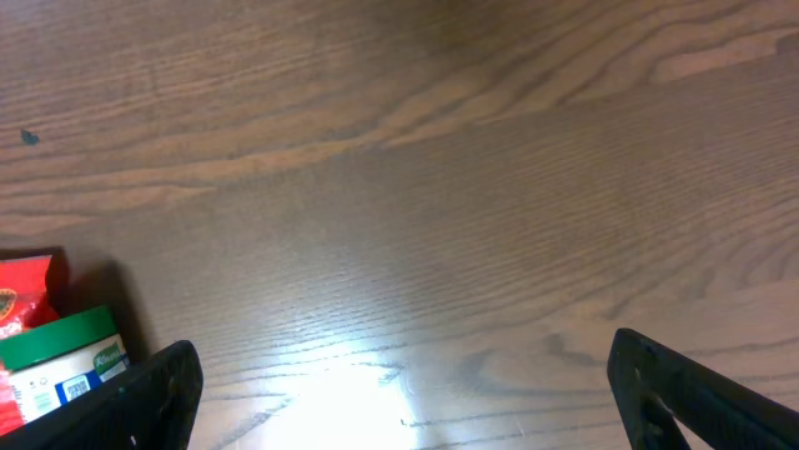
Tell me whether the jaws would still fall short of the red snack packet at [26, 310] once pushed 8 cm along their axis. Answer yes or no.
yes
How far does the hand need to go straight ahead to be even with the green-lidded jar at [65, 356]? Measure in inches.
approximately 5.5 in
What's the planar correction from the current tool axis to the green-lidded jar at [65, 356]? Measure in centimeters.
left by 22.7 cm; down by 12.6 cm
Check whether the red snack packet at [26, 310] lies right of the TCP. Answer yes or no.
no
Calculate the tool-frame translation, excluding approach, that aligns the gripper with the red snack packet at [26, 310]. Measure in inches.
left by 11.1 in; down by 4.6 in
